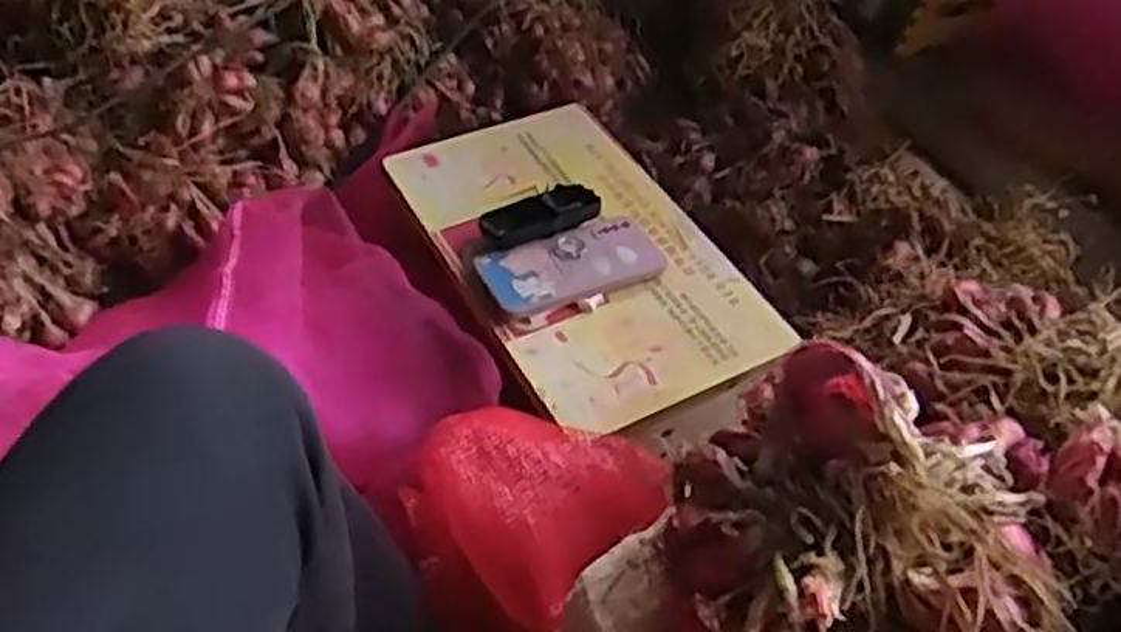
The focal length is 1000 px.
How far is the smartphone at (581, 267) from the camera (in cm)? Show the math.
Edge pixels: (488, 291), (652, 240)
True size parallel to the image plane ≈ 15.5 cm
Apparent size = √((652 - 488)² + (291 - 240)²) = 172 px
Depth = focal length · true size / apparent size = 1000 · 15.5 / 172 = 90.1 cm
